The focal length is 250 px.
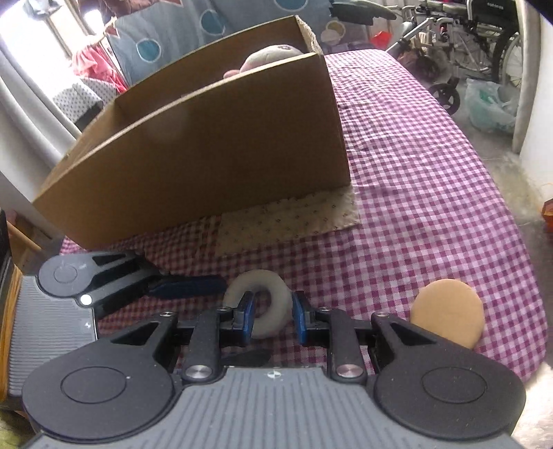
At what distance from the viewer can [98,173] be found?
191 millimetres

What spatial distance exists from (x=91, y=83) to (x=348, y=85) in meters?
1.597

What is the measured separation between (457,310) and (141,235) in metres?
0.303

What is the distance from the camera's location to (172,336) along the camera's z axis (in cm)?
8.0

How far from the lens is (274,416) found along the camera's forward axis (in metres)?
0.043

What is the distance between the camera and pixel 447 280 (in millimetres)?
135

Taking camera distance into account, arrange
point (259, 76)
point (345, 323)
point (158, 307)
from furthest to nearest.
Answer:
point (158, 307), point (259, 76), point (345, 323)

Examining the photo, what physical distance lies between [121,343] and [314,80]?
16.3cm

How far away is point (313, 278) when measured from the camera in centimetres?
17.6

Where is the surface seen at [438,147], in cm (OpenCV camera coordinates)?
(15.7, -8.6, 20.2)

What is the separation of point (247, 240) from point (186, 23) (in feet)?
5.865

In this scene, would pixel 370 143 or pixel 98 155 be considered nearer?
pixel 98 155

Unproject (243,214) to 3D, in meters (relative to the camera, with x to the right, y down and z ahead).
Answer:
(-0.028, -0.020, 0.231)

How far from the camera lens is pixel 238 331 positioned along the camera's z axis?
91 mm

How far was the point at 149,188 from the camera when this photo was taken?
0.210 meters

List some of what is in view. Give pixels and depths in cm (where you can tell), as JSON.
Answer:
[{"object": "white foam ring", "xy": [273, 304]}, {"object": "cardboard box", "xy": [207, 145], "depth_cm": 17.7}]

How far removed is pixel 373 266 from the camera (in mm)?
166

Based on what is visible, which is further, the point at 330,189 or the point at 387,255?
the point at 330,189
